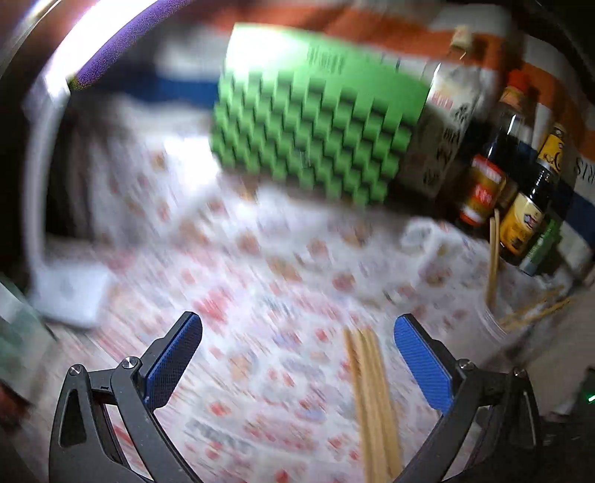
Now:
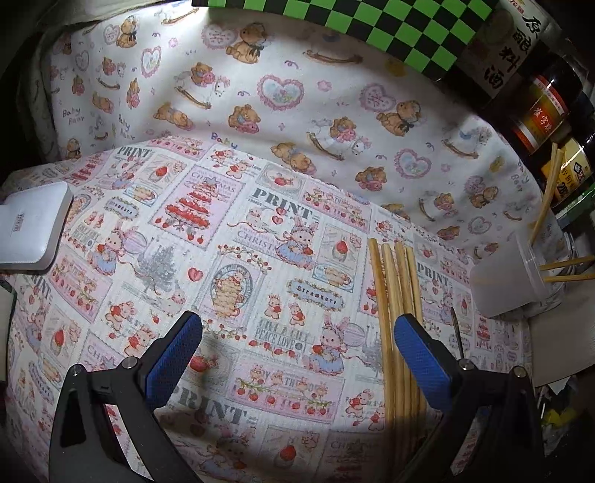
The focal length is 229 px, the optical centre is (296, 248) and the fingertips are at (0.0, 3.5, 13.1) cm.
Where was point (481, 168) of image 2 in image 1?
[430, 257]
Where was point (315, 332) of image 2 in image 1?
[302, 392]
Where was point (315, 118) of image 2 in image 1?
[297, 241]
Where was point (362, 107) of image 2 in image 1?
[329, 231]
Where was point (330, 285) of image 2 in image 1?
[313, 361]
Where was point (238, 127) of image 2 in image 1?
[244, 248]
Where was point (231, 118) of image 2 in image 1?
[238, 241]
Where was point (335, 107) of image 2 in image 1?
[310, 233]
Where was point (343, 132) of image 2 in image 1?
[318, 250]
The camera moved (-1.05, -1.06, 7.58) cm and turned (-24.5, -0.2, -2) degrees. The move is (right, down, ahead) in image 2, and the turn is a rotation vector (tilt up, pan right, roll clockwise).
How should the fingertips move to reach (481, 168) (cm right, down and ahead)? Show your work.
In image 1: (430, 257)
Lens distortion: too large to triangulate
Estimated depth ≈ 15.5 cm
Right of the camera ≈ 17.8 cm
Down from the camera ≈ -7.6 cm
Offset = (right, down, depth) − fingertips = (17.8, -7.6, 15.5) − (0.0, 3.5, 13.1) = (17.8, -11.1, 2.4) cm
Would the fingertips close on that exact spot? no
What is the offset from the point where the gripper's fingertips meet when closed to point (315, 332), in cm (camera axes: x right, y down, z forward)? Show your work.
In image 1: (302, 392)
Lens distortion: too large to triangulate
Estimated depth ≈ 15.2 cm
Right of the camera ≈ 1.3 cm
Down from the camera ≈ 5.9 cm
Offset = (right, down, depth) − fingertips = (1.3, 5.9, 15.2) − (0.0, 3.5, 13.1) = (1.3, 2.4, 2.1) cm
Would the fingertips close on that exact spot? no
